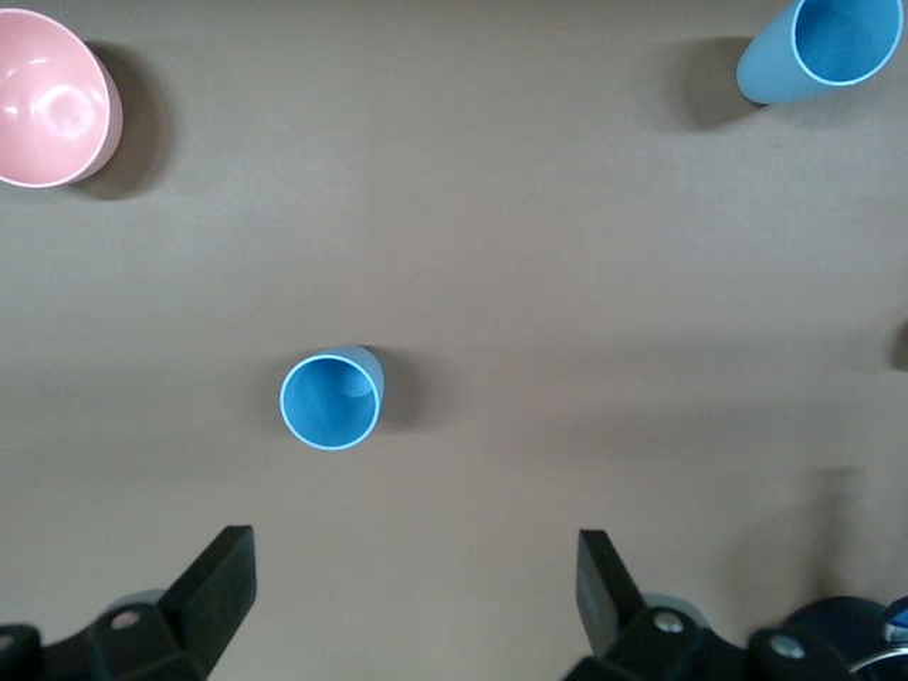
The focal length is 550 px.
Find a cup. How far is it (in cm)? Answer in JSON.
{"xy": [332, 390], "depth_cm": 52.2}
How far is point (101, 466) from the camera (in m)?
0.556
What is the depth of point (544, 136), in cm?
49.9
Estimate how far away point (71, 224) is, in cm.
51.1
